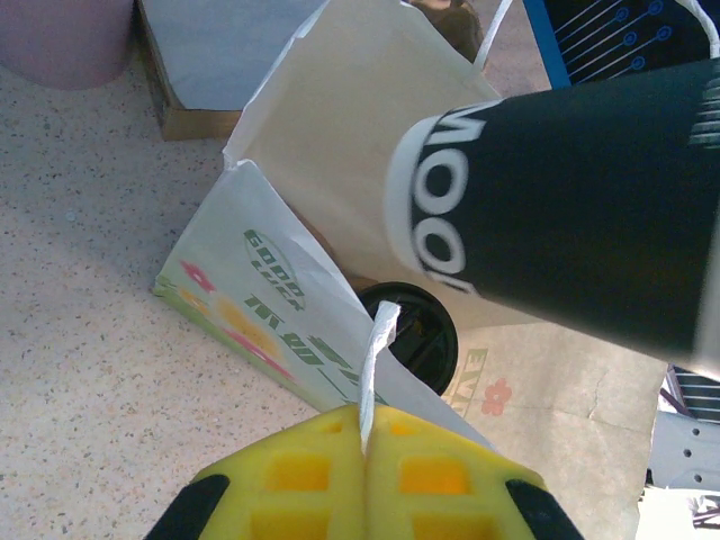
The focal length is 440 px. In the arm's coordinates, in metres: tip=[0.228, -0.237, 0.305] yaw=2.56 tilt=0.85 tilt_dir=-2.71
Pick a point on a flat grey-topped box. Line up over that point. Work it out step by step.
Flat grey-topped box: at (214, 45)
Spot straight below the gripper: (175, 384)
Offset right in the image ~ 0.002 m
Offset up in the image ~ 0.283 m
Image right, in the arm's axes = (cos(yaw), sin(yaw)) = (cos(2.56), sin(2.56)) = (-0.836, 0.549)
Image up, in the arm's axes = (-sin(yaw), cos(yaw)) = (-0.549, -0.836)
Move = offset right * image right + offset up * image up = 0.002 * (-0.836, 0.549) + 0.283 * (-0.549, -0.836) = (-0.157, -0.235) m
Goal = tip + move = (0.228, -0.237) + (-0.157, -0.235) = (0.071, -0.472) m
Distance to move = sqrt((-0.157)**2 + (-0.235)**2) = 0.283 m
Already lined up (within 0.02 m)? 0.283 >= 0.02, so no
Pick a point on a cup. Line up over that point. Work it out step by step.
Cup: at (563, 203)
Spot straight below the gripper: (175, 384)
Offset right in the image ~ 0.042 m
Offset up in the image ~ 0.051 m
Image right, in the arm's axes = (cos(yaw), sin(yaw)) = (cos(2.56), sin(2.56)) = (-0.836, 0.549)
Image up, in the arm's axes = (-sin(yaw), cos(yaw)) = (-0.549, -0.836)
Move = offset right * image right + offset up * image up = 0.042 * (-0.836, 0.549) + 0.051 * (-0.549, -0.836) = (-0.063, -0.020) m
Goal = tip + move = (0.228, -0.237) + (-0.063, -0.020) = (0.165, -0.257) m
Distance to move = sqrt((-0.063)**2 + (-0.020)**2) = 0.066 m
Already lined up (within 0.02 m)? 0.066 >= 0.02, so no
